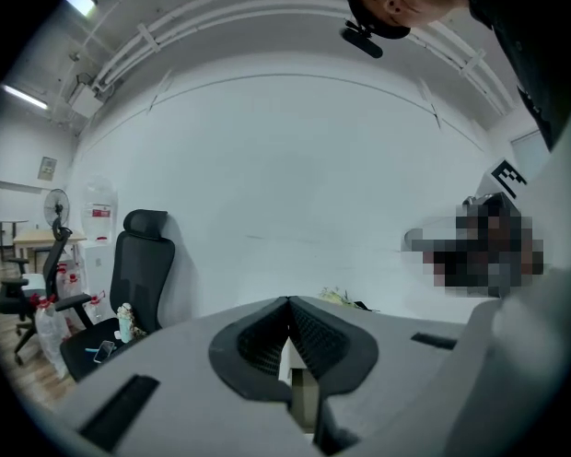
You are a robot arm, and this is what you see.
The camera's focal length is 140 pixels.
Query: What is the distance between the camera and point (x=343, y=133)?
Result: About 64.0 centimetres.
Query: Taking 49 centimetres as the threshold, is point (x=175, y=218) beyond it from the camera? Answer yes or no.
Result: Yes.
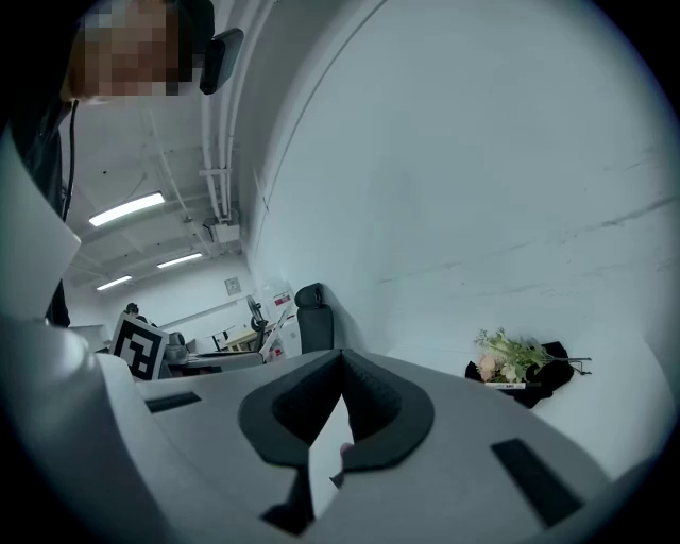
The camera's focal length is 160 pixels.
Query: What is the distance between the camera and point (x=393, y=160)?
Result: About 47.7 centimetres.
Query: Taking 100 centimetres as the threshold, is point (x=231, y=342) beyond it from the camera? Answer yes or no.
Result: Yes.
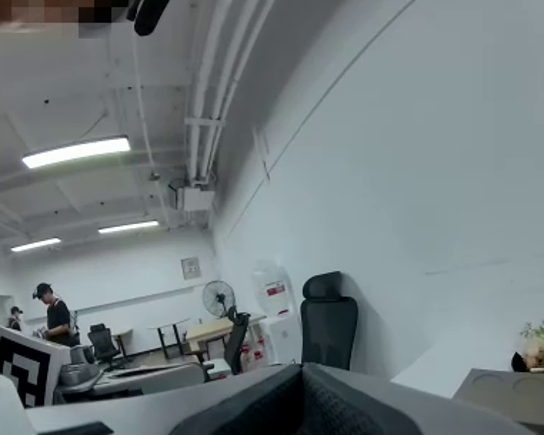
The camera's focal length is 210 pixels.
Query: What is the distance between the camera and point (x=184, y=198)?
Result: About 377.3 centimetres.
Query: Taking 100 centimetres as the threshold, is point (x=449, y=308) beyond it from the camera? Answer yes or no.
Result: No.
